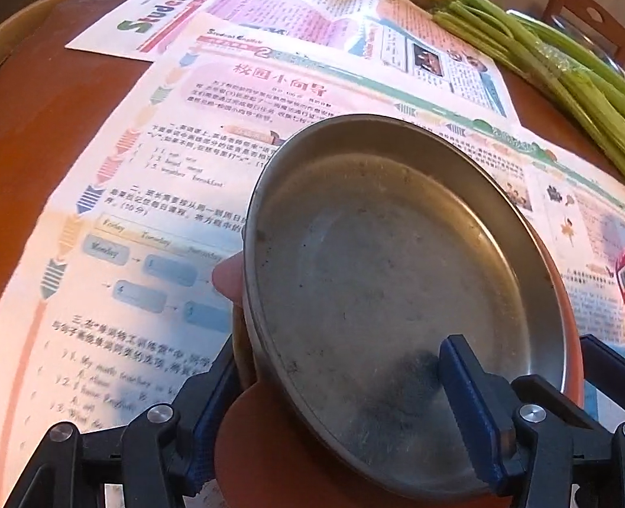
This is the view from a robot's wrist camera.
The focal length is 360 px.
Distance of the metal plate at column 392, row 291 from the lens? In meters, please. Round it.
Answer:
about 0.12 meters
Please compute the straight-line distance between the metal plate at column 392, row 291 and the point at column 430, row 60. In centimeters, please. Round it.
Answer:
about 27 centimeters
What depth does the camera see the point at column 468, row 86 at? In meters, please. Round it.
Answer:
about 0.29 meters
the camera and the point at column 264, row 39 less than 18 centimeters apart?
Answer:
nope
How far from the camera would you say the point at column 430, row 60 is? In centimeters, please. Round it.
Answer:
about 29 centimeters
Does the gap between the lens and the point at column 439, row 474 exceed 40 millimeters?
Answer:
yep
